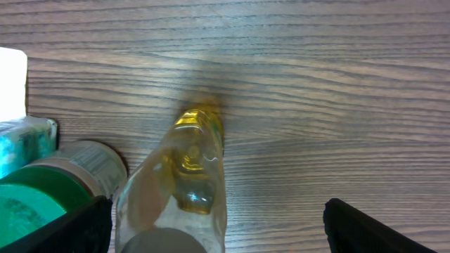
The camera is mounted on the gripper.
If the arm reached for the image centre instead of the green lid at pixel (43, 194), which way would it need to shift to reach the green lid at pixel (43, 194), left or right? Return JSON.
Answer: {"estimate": "left"}
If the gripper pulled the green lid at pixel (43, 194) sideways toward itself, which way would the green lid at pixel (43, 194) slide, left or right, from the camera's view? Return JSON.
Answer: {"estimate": "right"}
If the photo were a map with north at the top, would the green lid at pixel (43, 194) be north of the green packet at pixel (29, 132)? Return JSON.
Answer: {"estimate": "no"}
